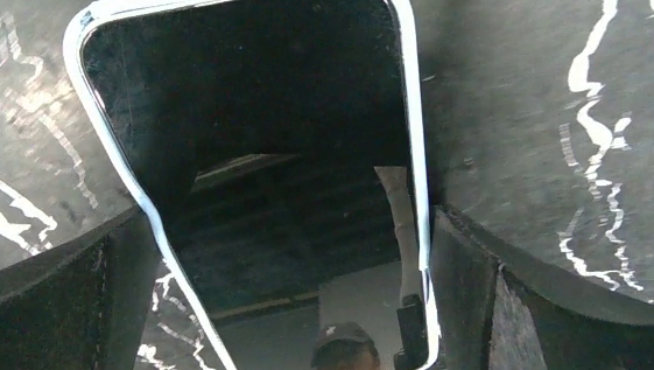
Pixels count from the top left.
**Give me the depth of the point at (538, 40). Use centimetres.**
About 11.6 centimetres

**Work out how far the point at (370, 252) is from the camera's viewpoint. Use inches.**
About 5.7 inches

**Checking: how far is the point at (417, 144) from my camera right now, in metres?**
About 0.125 metres

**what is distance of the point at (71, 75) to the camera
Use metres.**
About 0.120 metres

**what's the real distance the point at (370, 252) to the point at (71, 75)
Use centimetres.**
About 9.1 centimetres

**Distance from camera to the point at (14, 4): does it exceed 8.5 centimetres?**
Yes

